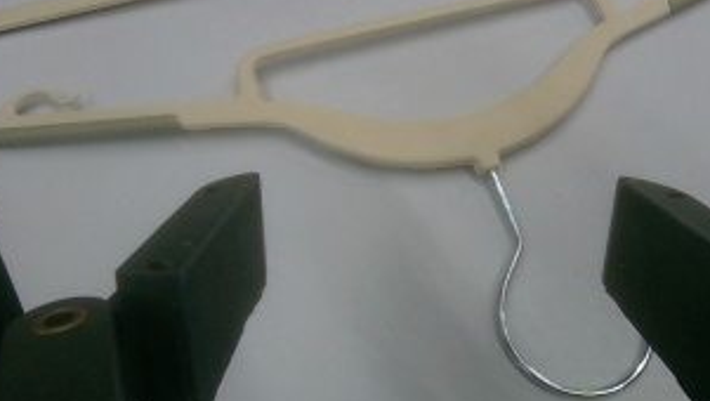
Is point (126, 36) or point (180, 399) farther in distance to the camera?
point (126, 36)

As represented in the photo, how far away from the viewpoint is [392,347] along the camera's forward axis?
0.158 m

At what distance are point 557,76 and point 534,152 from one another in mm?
33

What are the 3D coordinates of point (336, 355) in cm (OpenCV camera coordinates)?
(-0.5, 4.6, 15.9)

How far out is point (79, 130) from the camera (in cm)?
19.3

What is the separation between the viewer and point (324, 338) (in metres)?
0.161

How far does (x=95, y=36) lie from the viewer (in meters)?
0.218

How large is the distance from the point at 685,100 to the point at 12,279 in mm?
247

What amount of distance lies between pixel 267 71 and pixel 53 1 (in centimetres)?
10.5

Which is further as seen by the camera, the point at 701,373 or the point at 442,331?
the point at 442,331

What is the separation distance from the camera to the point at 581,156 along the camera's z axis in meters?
0.180

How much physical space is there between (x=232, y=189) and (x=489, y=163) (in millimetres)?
108

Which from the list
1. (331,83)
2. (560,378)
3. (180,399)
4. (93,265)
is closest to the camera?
(180,399)

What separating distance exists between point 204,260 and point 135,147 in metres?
0.137

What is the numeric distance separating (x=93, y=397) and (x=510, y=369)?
0.415 ft

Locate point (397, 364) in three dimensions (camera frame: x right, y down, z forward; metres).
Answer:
(0.013, 0.049, 0.156)

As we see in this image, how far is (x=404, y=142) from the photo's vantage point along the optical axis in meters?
0.180

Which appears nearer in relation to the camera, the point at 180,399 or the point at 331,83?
the point at 180,399

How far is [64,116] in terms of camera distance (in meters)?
0.196

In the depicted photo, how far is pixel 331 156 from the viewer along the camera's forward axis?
0.186 m

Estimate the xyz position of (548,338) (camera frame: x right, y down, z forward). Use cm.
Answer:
(5.9, 4.2, 15.6)

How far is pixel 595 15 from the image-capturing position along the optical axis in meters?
0.206

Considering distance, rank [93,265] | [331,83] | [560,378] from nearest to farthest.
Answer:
[560,378] → [93,265] → [331,83]
